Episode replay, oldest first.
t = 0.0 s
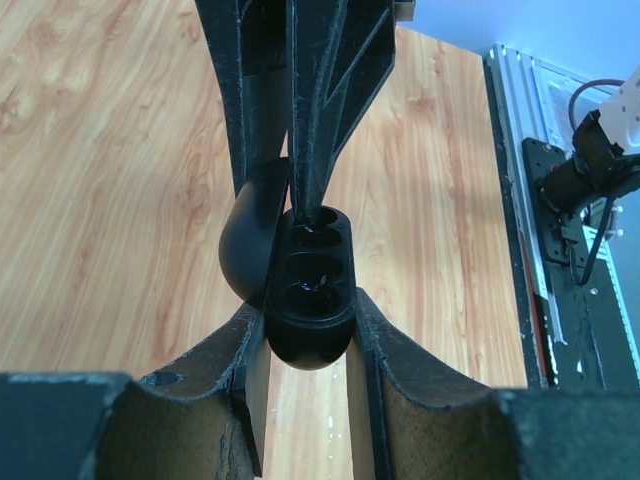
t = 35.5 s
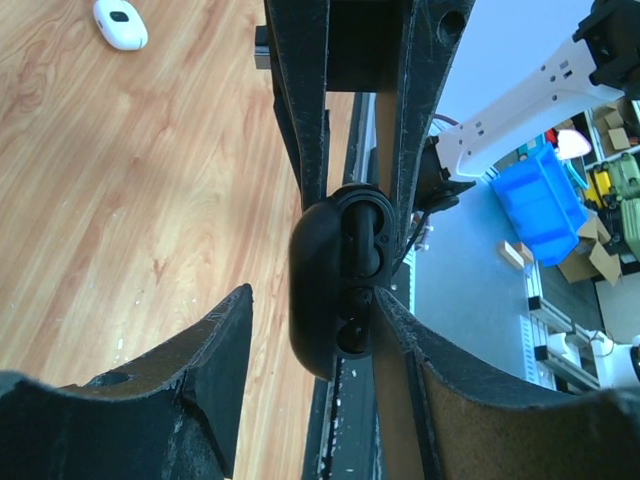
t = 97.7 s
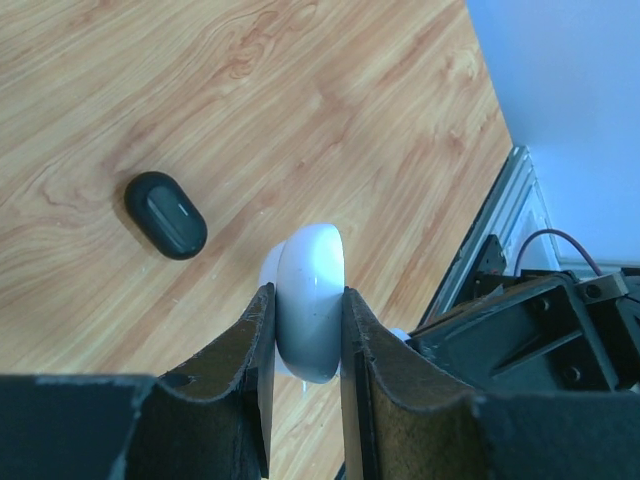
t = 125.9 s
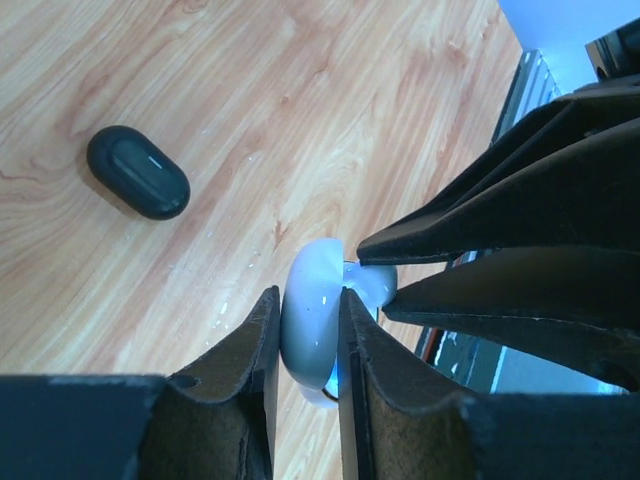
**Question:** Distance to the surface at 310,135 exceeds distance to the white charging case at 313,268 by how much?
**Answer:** The surface at 310,135 sits deeper in the scene than the white charging case at 313,268, by 9.4 in.

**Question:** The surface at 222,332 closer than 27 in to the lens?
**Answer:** Yep

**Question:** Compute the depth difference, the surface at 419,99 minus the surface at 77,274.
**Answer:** Behind the surface at 77,274, at a greater camera distance, sits the surface at 419,99, by 9.1 in.

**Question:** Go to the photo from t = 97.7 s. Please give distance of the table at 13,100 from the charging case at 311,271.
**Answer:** distance from the table at 13,100 to the charging case at 311,271 is roughly 8.9 in

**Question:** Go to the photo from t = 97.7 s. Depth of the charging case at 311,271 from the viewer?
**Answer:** The charging case at 311,271 appears at a camera distance of 5.3 in.

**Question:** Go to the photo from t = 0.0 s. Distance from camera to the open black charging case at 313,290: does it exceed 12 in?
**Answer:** Nope

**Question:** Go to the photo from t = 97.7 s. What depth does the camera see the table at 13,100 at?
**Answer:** The distance from the camera to the table at 13,100 is 9.7 in.

